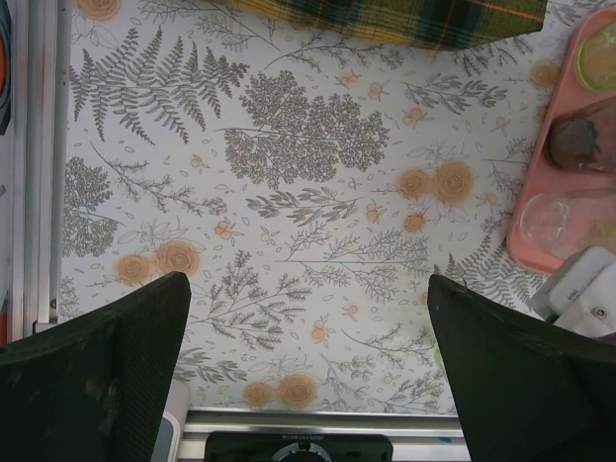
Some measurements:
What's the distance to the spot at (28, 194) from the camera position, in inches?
13.4
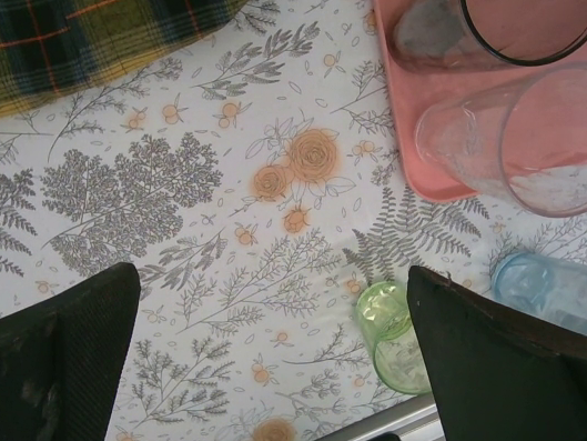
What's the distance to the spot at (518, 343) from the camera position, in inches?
3.3
